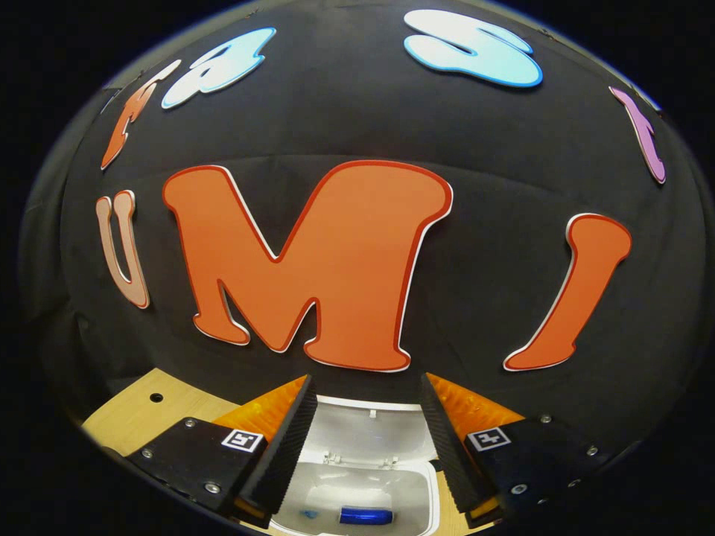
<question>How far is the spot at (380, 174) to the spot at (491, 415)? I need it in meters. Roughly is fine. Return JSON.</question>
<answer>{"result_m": 0.22}</answer>
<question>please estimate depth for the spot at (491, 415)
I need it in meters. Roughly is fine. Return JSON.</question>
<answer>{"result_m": 0.08}</answer>
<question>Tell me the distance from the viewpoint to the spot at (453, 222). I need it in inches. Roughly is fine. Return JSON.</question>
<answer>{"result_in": 8}</answer>
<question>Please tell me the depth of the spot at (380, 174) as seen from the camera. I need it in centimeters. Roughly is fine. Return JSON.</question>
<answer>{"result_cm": 20}</answer>
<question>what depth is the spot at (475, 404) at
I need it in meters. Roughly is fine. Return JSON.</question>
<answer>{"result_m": 0.09}</answer>
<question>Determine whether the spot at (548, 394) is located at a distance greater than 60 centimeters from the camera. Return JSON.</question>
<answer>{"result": false}</answer>
